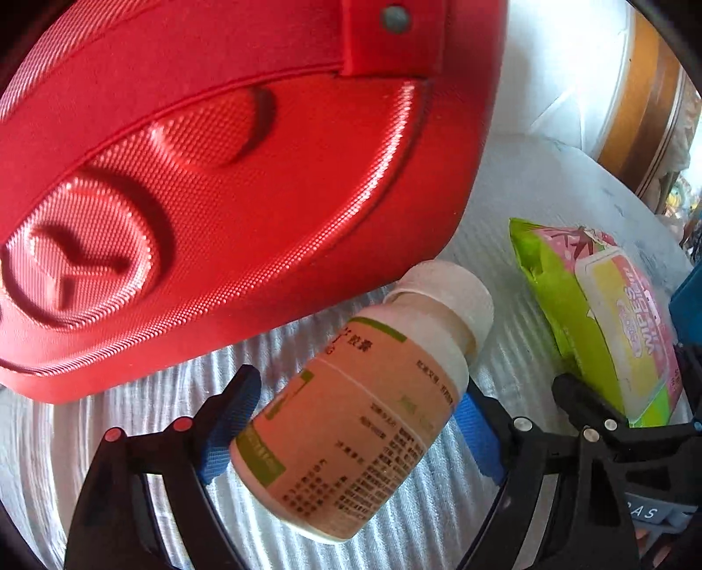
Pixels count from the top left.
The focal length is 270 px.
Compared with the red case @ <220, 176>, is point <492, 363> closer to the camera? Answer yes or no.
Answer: no
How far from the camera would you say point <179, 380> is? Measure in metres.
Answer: It's roughly 0.118m from the lens.
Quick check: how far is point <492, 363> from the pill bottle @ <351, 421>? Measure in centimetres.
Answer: Approximately 9.3cm.
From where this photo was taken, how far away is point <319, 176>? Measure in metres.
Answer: The depth is 0.060m.
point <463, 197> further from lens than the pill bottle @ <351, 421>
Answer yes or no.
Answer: yes
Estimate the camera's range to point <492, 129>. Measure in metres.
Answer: Roughly 0.264m from the viewpoint.
